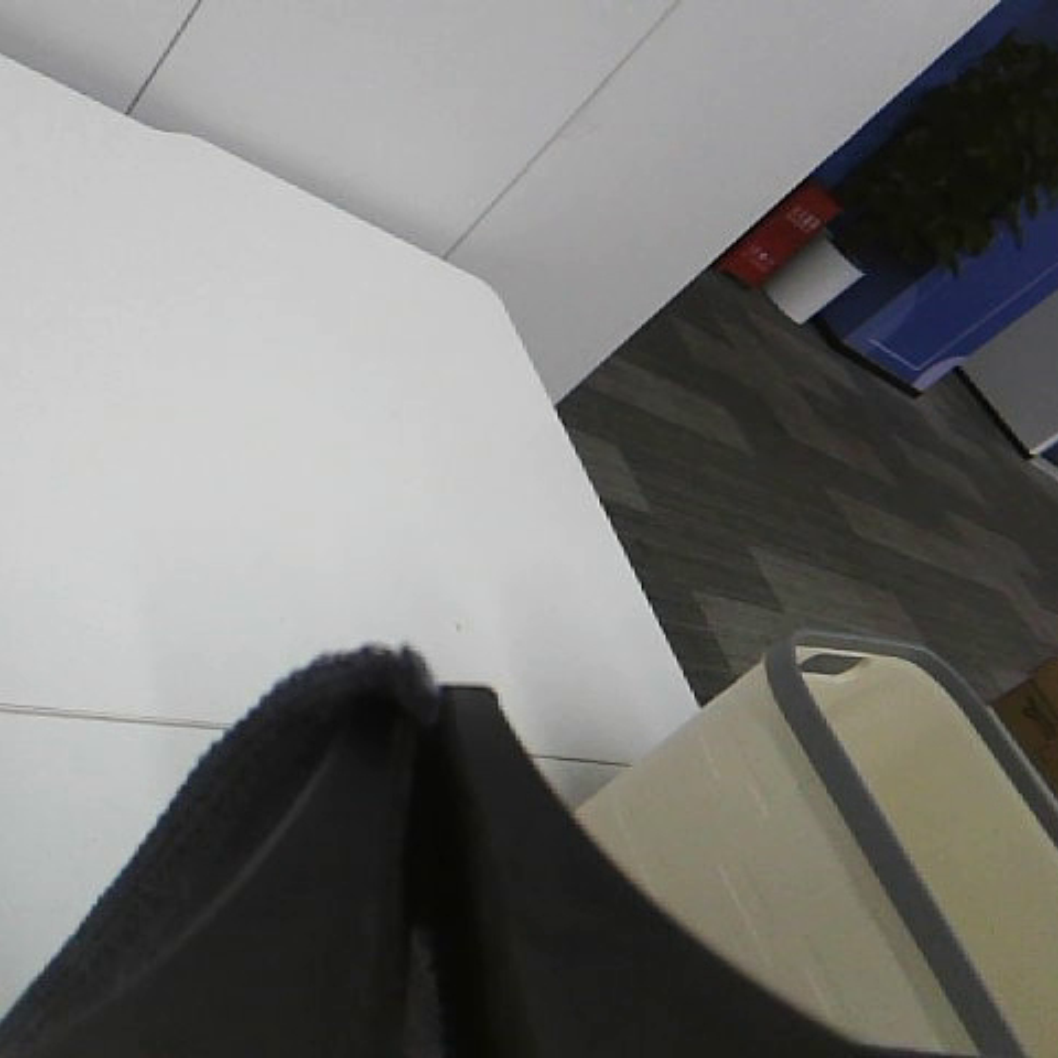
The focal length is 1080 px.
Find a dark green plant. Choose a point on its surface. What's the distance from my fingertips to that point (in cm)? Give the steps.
Where the fingertips would meet: at (416, 766), depth ≈ 12.1 cm
Dark green plant: at (981, 155), depth ≈ 507.6 cm
Forward = object depth − fingertip depth = 507.6 − 12.1 = 495.5 cm
Right of the fingertips ≈ 261.0 cm
Down from the fingertips ≈ -153.4 cm
Straight-line distance = √(forward² + right² + down²) = √(495.5² + 261.0² + (-153.4)²) = 580.7 cm
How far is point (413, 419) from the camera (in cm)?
90.5
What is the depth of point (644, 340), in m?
3.945
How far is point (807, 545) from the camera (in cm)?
366.2
